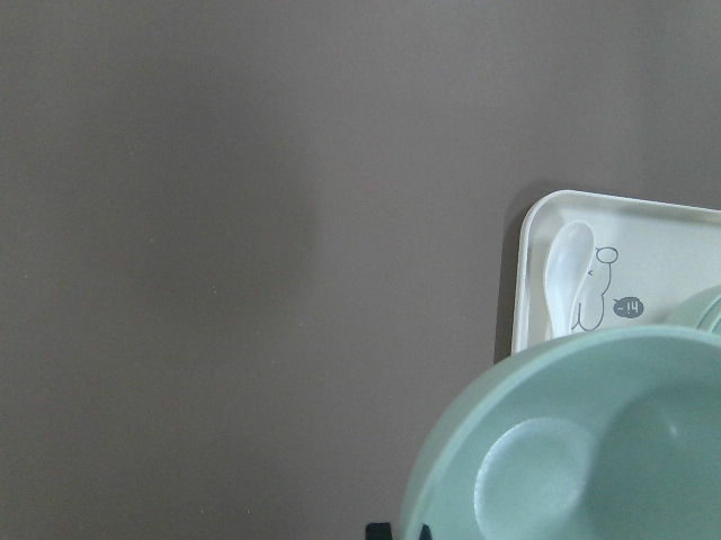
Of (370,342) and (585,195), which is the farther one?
(585,195)

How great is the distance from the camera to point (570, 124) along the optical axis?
1.236 ft

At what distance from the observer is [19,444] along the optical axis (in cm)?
28.0

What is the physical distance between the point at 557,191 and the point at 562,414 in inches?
8.51

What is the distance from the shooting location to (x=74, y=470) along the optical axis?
28.8 cm

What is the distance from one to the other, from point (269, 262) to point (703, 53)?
0.378 meters

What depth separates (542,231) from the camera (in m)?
0.365

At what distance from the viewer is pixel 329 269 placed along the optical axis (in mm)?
328

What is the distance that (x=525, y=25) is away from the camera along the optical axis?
36.3cm

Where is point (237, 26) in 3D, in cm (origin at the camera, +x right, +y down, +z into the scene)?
(-7.3, -14.5, 30.7)

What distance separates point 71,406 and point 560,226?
0.329 metres

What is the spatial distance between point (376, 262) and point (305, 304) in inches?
2.08

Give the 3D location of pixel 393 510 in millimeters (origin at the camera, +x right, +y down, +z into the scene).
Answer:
(22, 157, 346)

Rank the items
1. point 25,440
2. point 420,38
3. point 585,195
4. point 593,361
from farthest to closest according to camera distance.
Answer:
point 585,195, point 420,38, point 25,440, point 593,361

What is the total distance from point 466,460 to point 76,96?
0.270 metres

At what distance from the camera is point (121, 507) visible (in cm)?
29.6

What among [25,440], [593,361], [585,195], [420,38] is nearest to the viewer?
[593,361]

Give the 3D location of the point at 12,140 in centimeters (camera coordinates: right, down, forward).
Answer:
(-18.4, -7.0, 27.5)

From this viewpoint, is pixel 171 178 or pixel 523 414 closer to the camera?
pixel 523 414

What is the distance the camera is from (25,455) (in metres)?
0.281

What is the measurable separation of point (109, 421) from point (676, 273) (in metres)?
0.412

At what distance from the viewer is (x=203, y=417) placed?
0.308 m

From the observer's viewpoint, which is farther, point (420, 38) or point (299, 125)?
point (420, 38)
